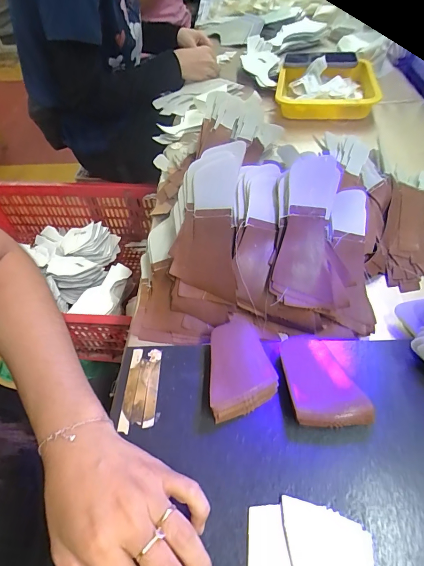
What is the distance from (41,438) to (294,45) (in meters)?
1.063

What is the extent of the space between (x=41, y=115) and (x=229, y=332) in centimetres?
82.1

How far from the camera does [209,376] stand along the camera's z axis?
30.9 cm

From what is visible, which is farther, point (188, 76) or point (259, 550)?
point (188, 76)

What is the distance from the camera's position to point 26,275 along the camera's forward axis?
32.4cm

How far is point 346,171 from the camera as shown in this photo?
0.453 metres

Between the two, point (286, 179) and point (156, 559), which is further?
point (286, 179)

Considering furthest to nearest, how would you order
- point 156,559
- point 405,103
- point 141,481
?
point 405,103, point 141,481, point 156,559

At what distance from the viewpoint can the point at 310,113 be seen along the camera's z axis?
2.145 ft

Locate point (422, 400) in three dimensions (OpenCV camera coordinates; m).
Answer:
(0.188, 0.104, 0.299)

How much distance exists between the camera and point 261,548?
0.788 feet

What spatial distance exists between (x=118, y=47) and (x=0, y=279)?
2.183 feet

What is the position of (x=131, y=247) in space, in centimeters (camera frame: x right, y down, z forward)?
(-23.2, -10.2, 96.8)

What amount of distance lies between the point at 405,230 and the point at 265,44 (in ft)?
2.448

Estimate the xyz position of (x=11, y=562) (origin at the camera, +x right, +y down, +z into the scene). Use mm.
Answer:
(-177, 246, 297)

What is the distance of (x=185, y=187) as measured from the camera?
0.378 meters

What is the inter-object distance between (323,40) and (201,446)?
3.738 feet

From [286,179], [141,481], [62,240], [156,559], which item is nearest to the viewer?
[156,559]

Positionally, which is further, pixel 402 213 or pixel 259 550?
pixel 402 213

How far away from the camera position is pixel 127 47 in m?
0.735

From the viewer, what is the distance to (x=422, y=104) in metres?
0.674

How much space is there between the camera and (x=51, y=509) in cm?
23.2

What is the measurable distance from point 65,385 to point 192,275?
0.166 m
